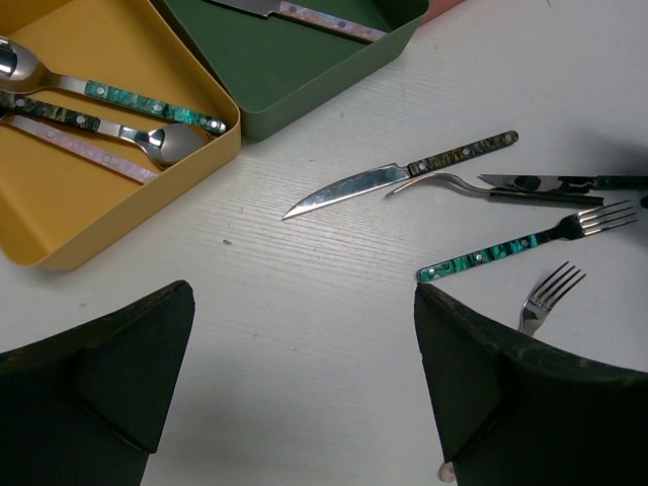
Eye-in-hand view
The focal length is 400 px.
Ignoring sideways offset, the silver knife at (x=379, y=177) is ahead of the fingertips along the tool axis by 190mm.
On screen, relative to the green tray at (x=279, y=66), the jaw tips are lower.
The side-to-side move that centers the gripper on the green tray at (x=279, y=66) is 29mm to the left.
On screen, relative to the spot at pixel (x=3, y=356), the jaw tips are higher.
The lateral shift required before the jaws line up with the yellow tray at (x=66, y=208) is 195mm to the left.
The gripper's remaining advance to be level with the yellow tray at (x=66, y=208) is 139mm.
